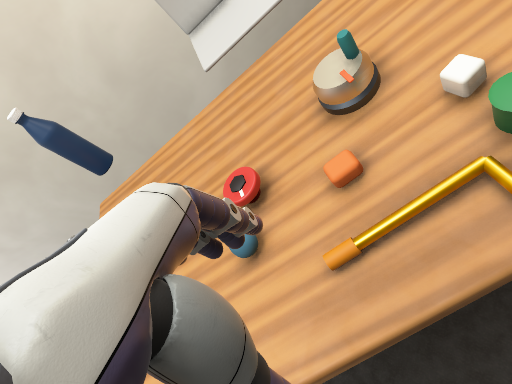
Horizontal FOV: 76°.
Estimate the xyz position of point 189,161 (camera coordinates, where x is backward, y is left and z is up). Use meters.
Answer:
(-0.697, 0.140, 0.064)

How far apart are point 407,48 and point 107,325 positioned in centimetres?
54.1

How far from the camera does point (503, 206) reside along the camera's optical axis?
1.068 ft

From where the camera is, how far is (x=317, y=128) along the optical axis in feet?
1.71

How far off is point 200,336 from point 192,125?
2.306ft

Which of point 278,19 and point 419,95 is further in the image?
point 278,19

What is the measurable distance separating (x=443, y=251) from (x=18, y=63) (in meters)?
1.52

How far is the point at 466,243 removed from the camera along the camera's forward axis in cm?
33.0

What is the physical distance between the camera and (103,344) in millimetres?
71

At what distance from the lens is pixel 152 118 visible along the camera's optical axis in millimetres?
1563

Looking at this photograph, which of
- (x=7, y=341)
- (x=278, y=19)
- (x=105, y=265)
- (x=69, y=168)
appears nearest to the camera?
(x=7, y=341)

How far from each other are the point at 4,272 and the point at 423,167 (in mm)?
2354

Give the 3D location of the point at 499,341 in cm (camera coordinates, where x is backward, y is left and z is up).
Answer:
(-84.6, -62.5, -38.3)

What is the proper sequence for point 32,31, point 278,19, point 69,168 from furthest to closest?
point 69,168 → point 278,19 → point 32,31

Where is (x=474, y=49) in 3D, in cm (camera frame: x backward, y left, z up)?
(-42.0, -27.8, 18.1)

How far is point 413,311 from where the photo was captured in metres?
0.33

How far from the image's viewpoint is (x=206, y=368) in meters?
0.10

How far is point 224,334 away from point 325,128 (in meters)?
0.45

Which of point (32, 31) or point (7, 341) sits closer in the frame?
point (7, 341)

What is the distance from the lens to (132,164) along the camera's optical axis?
170.5cm

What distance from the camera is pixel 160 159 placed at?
30.48 inches

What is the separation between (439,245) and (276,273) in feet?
0.66
